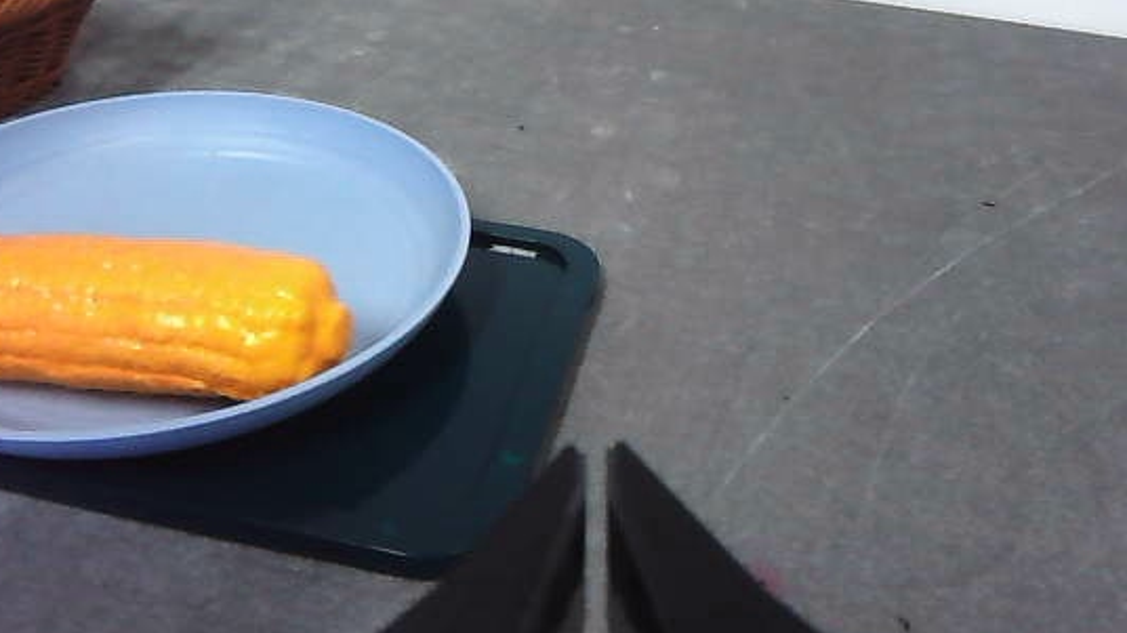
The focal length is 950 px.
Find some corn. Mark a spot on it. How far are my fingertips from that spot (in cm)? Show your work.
Where the fingertips would meet: at (598, 472), depth ~ 12.3 cm
Corn: at (57, 310), depth ~ 25.9 cm
Ahead = object depth - fingertip depth = 25.9 - 12.3 = 13.6 cm
Right of the fingertips ~ -14.6 cm
Down from the fingertips ~ -1.2 cm
Straight-line distance = sqrt(ahead**2 + right**2 + down**2) = sqrt(13.6**2 + (-14.6)**2 + (-1.2)**2) = 20.0 cm
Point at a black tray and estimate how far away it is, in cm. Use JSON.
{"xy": [390, 478], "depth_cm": 26.9}
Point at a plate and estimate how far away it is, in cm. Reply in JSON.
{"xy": [301, 175], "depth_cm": 38.1}
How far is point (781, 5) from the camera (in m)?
0.670
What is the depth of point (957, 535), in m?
0.276
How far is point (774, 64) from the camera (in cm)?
57.4
